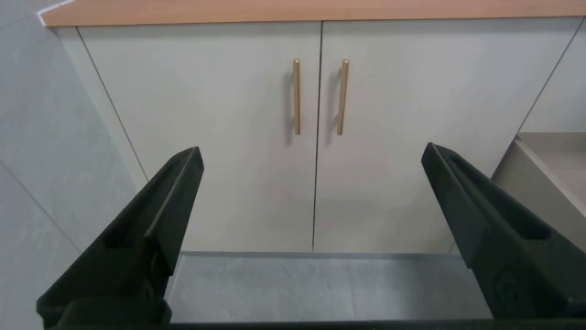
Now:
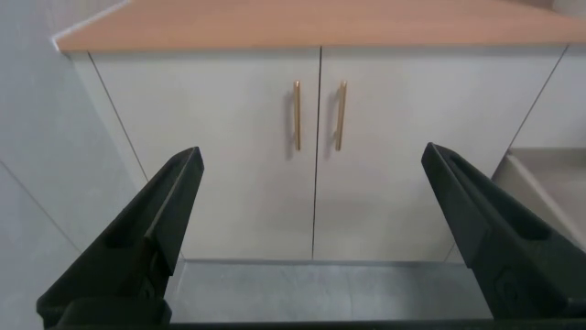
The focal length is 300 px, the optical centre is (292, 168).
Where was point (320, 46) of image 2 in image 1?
[321, 21]
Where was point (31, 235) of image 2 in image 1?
[16, 220]
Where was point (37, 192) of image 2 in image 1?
[22, 175]
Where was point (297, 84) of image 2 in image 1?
[296, 64]
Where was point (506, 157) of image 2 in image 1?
[514, 143]
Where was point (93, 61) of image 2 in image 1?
[83, 39]
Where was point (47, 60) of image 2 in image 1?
[32, 37]
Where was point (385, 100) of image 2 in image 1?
[389, 81]
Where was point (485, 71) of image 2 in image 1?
[494, 50]
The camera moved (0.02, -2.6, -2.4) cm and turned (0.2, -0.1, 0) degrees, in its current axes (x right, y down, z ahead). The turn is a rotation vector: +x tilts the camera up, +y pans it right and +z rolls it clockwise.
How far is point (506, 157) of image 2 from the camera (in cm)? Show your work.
Match in image 1: (514, 143)
Lens distortion: small
Without the rotation = (514, 143) rotated by (-0.2, 0.1, 0) degrees = (515, 144)
Shift in y = 144 − 157 = -13 px
Pixels from centre = 144 − 168 = -24 px
Depth = (focal length × move down − pixels from centre × move ahead) / shift = (300 × (-2.6) − (-24) × (-2.4)) / (-13) = (-780 − 57.6) / (-13) = -837.6 / (-13) = 64.4 cm
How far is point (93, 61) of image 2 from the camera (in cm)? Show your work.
Match in image 1: (83, 39)
Lens distortion: small
Without the rotation = (83, 39) rotated by (-0.2, 0.1, 0) degrees = (84, 40)
Shift in y = 40 − 61 = -21 px
Pixels from centre = 40 − 168 = -128 px
Depth = (focal length × move down − pixels from centre × move ahead) / shift = (300 × (-2.6) − (-128) × (-2.4)) / (-21) = (-780 − 307.2) / (-21) = -1087.2 / (-21) = 51.8 cm
